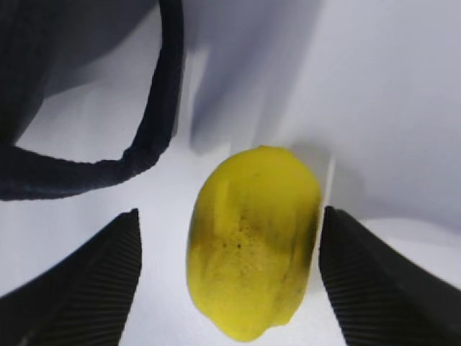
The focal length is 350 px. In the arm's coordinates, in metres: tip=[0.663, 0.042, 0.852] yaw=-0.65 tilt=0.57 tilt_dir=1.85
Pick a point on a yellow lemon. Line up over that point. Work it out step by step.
Yellow lemon: at (255, 218)
Going straight down, the gripper lands at: (228, 234)
Error right in the picture ≈ 0.013 m
Error up in the picture ≈ 0.008 m
Picture right, in the arm's axes = (cos(yaw), sin(yaw)) = (cos(-0.65), sin(-0.65)) = (0.796, -0.605)
Picture up, in the arm's axes = (-sin(yaw), cos(yaw)) = (0.605, 0.796)
Move = error right × picture right + error up × picture up = 0.013 × (0.796, -0.605) + 0.008 × (0.605, 0.796) = (0.015, -0.001) m
Target = tip + move = (0.663, 0.042) + (0.015, -0.001) = (0.678, 0.041) m
Length of the move = √(0.015² + (-0.001)²) = 0.015 m
Lined up already (within 0.02 m)? 0.015 < 0.02, so yes
